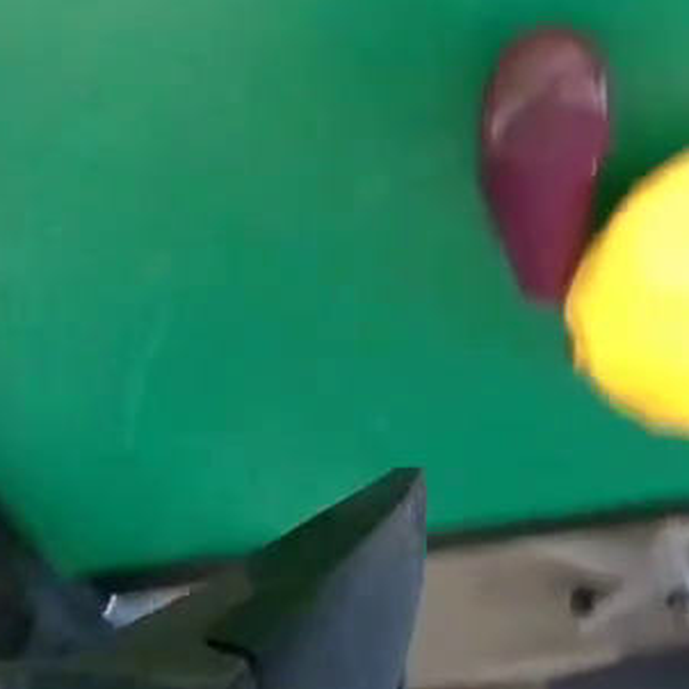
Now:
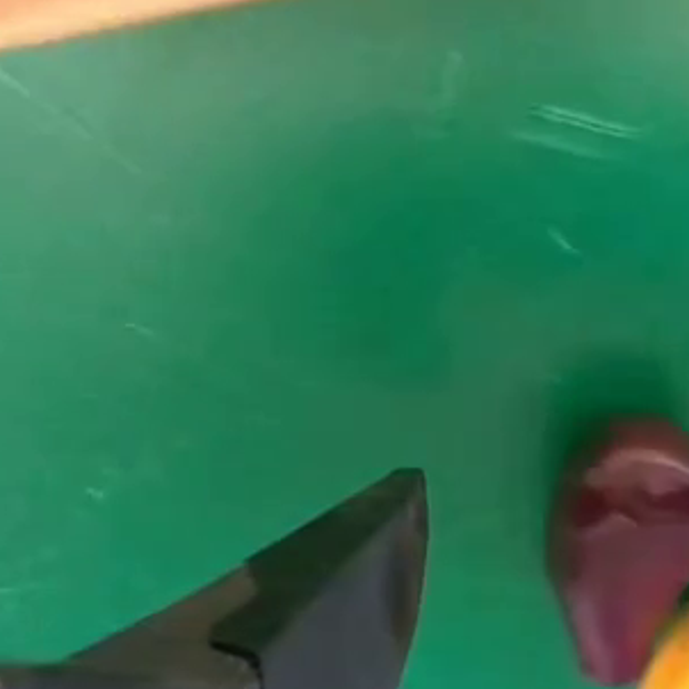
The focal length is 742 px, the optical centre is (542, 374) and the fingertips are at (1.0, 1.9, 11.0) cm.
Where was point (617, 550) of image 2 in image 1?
[525, 147]
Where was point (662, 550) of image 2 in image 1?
[571, 143]
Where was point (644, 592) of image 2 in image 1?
[559, 185]
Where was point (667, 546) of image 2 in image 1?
[575, 138]
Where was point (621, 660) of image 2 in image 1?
[548, 265]
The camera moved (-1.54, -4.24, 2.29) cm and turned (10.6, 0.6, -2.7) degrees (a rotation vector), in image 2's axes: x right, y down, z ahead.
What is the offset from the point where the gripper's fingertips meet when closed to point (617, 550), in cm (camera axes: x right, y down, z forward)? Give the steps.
In image 1: (525, 147)
Lens distortion: small
Without the rotation = (525, 147) rotated by (-10.6, -0.6, 2.7) degrees = (525, 290)
Disparity in y = 290 - 550 = -260 px
Pixels from centre = 290 - 374 = -84 px
Depth = (focal length · move down - pixels from centre · move ahead) / disparity = (742 · (-4.24) - (-84) · 2.29) / (-260) = (-3146.08 - (-192.36)) / (-260) = -2953.72 / (-260) = 11.4 cm
Right of the camera = (x - centre x) · depth / focal length = (617 - 542) · 11.4 / 742 = 1.2 cm
Down from the camera = (y - centre y) · depth / focal length = (550 - 374) · 11.4 / 742 = 2.7 cm
Offset = (right, down, depth) - fingertips = (1.2, 2.7, 11.4) - (1.0, 1.9, 11.0) = (0.2, 0.8, 0.4) cm
Would closing now pinch that exact spot? yes
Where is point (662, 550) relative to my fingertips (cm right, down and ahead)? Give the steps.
In image 1: (571, 143)
Lens distortion: small
Without the rotation = (571, 143) rotated by (-10.6, -0.6, 2.7) degrees = (570, 288)
Disparity in y = 288 - 550 = -262 px
Pixels from centre = 288 - 374 = -86 px
Depth = (focal length · move down - pixels from centre · move ahead) / disparity = (742 · (-4.24) - (-86) · 2.29) / (-262) = (-3146.08 - (-196.94)) / (-262) = -2949.14 / (-262) = 11.3 cm
Right of the camera = (x - centre x) · depth / focal length = (662 - 542) · 11.3 / 742 = 1.8 cm
Down from the camera = (y - centre y) · depth / focal length = (550 - 374) · 11.3 / 742 = 2.7 cm
Offset = (right, down, depth) - fingertips = (1.8, 2.7, 11.3) - (1.0, 1.9, 11.0) = (0.8, 0.8, 0.3) cm
Would closing now pinch that exact spot? yes
